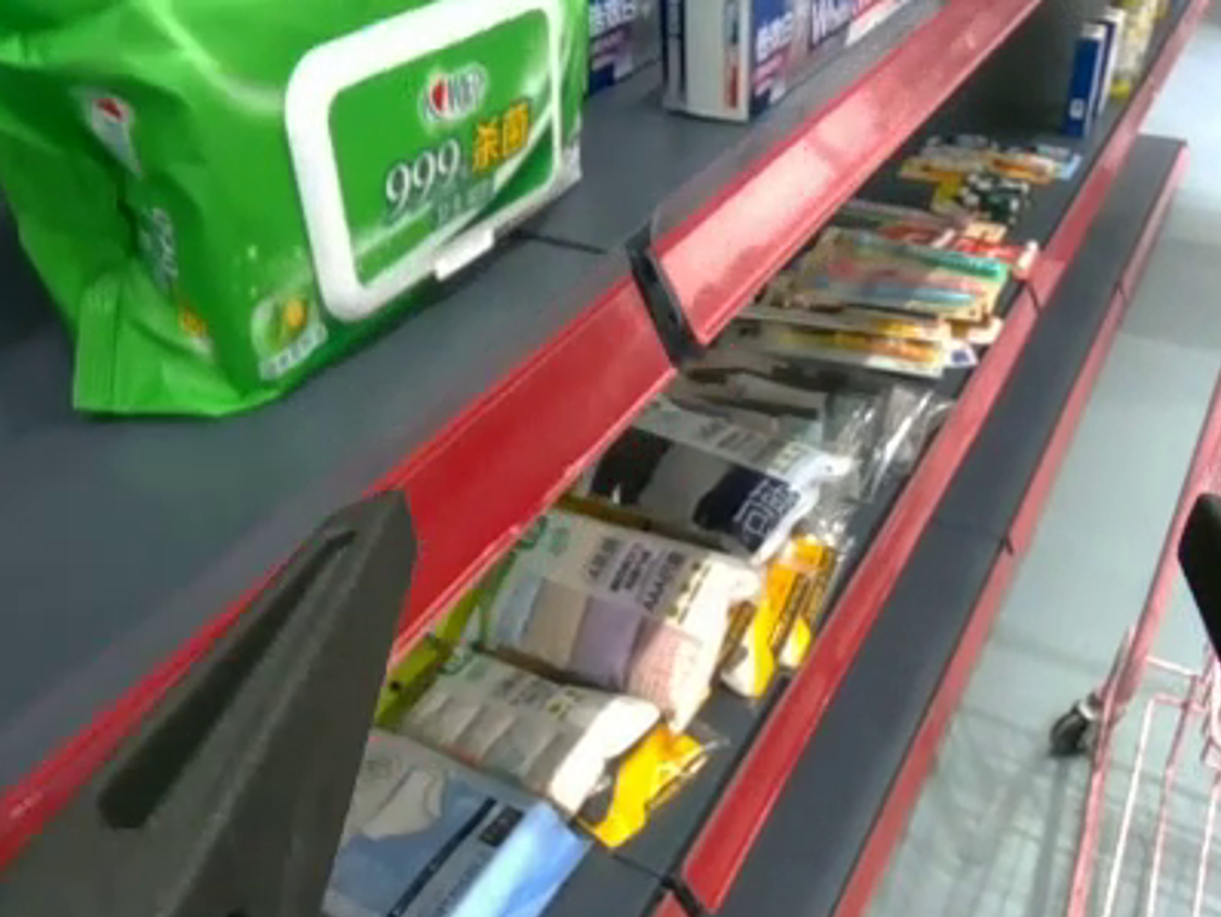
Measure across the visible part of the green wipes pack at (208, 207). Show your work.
Real size ≈ 15.3 cm
Opposite edges: (13, 207), (538, 207)
Size in the image = 538 − 13 = 525 px
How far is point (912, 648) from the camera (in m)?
1.262
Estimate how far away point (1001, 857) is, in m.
1.194
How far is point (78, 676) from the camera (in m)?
0.216
